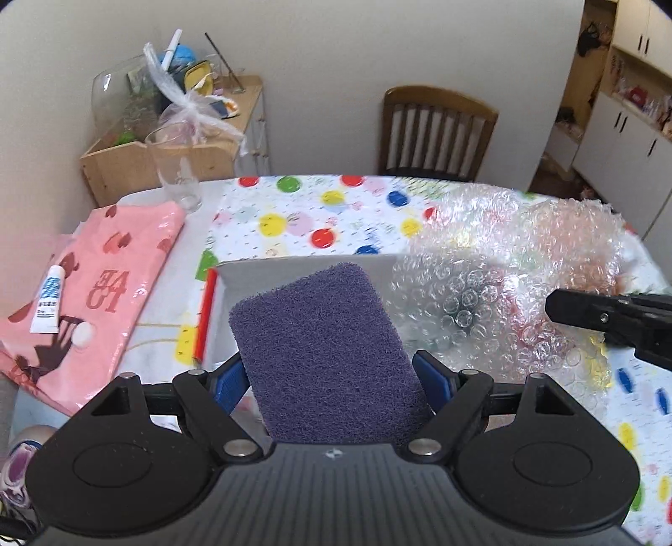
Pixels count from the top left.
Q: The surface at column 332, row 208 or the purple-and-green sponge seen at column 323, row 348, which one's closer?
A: purple-and-green sponge seen at column 323, row 348
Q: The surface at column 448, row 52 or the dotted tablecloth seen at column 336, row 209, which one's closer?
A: dotted tablecloth seen at column 336, row 209
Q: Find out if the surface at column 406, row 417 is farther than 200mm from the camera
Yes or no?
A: no
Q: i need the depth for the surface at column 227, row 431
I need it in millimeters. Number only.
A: 63
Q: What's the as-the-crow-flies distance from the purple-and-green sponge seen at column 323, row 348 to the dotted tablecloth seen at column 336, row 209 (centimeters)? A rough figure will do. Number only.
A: 39
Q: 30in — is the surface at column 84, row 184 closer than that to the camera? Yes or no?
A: yes
